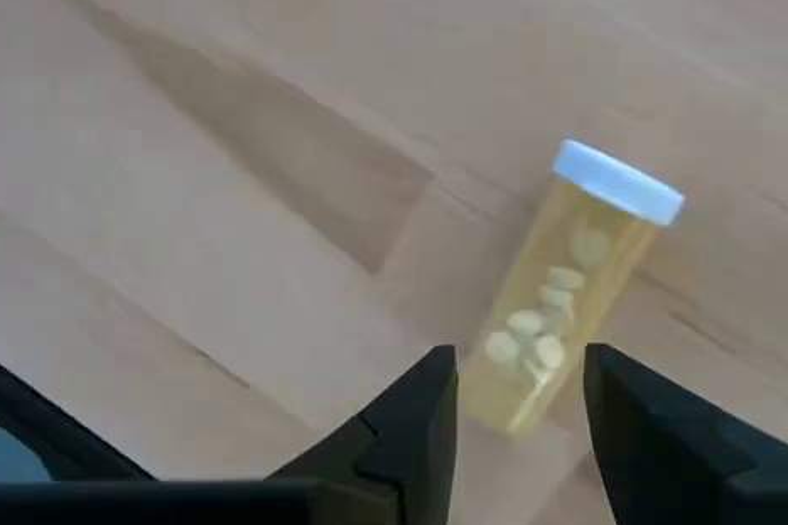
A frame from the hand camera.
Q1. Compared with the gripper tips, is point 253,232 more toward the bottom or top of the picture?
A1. top

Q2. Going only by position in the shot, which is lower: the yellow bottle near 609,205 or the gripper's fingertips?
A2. the gripper's fingertips

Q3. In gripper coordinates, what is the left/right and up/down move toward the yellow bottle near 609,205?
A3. right 1.7 centimeters; up 2.9 centimeters

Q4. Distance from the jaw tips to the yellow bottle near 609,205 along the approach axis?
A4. 1.6 centimeters

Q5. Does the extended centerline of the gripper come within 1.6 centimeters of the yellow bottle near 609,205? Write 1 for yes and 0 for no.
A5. 0

